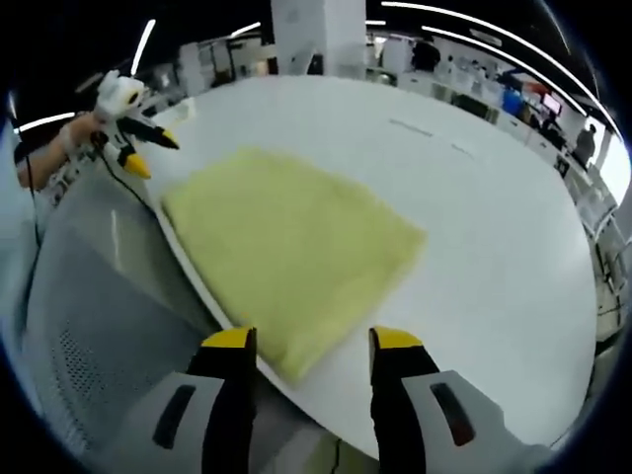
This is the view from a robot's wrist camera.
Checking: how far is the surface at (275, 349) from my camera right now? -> 157 mm
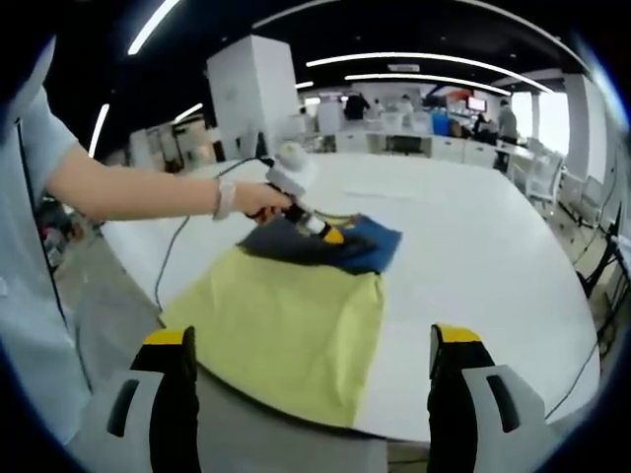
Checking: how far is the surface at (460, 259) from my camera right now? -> 329 mm
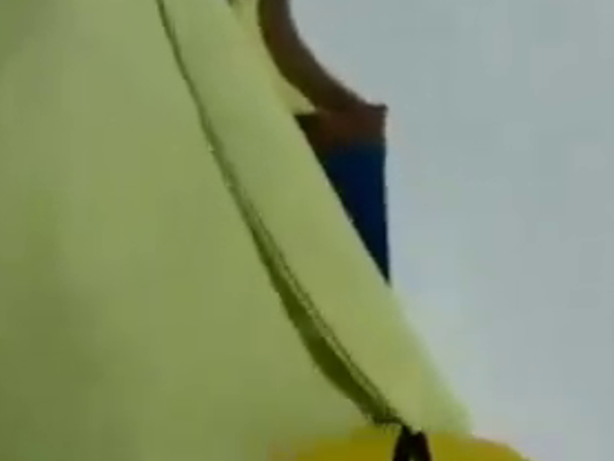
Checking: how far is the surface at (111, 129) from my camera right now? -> 190 mm
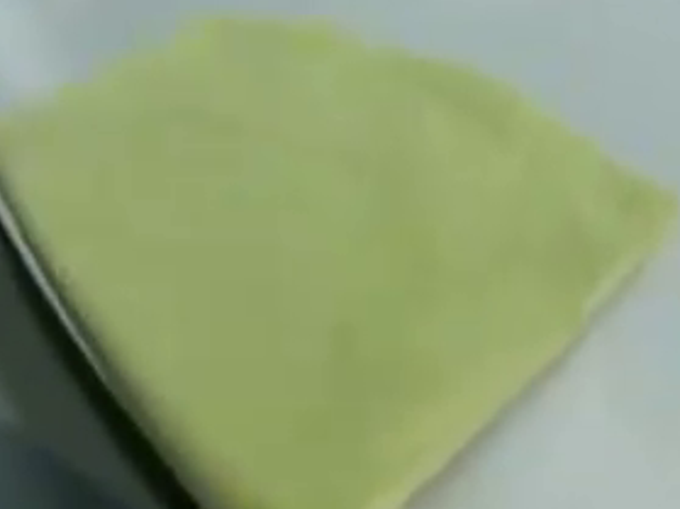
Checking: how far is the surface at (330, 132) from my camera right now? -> 245 mm
